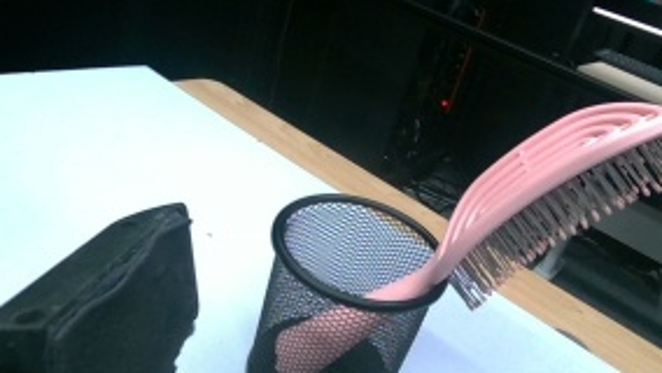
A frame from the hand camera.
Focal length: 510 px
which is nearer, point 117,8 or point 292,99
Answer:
Point 117,8.
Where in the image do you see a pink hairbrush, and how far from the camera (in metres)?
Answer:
544,189, 0.18 m
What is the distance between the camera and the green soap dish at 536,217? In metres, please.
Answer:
There isn't a green soap dish in this view.
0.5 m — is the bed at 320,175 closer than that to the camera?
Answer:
I can't find the bed in this picture.
